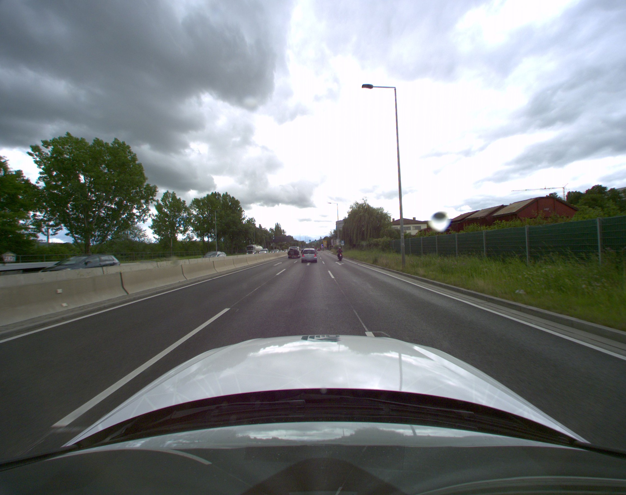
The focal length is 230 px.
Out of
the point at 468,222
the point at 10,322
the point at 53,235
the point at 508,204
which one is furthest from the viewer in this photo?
the point at 53,235

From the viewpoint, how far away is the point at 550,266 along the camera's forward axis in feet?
24.3

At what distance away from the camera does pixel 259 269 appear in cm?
1888

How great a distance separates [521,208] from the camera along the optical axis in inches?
562

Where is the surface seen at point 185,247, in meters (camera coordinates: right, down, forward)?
(-35.72, 0.35, 63.29)

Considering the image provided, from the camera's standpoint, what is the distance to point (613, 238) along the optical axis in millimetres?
7024

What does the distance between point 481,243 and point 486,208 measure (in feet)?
22.8

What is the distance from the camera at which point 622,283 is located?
17.7 ft

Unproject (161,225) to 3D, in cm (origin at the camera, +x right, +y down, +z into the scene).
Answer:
(-3269, -418, 4918)

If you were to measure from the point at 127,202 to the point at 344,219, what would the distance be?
4180 centimetres

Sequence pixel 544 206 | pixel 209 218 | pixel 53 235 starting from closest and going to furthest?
pixel 544 206, pixel 53 235, pixel 209 218

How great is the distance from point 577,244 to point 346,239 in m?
47.5

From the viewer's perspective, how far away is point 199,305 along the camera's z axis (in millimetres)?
6397

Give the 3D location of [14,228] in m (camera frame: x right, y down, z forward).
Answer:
(-28.50, -1.62, 22.04)

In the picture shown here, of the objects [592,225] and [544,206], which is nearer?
[592,225]

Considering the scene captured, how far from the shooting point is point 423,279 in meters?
10.4

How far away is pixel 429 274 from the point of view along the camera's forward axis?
428 inches

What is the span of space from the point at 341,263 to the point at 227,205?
56129 millimetres

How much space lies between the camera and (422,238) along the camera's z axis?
1989 cm

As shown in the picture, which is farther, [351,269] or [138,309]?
[351,269]

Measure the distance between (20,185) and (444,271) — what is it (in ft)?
125

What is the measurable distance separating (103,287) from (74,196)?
34.4 meters

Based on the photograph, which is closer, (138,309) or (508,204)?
(138,309)
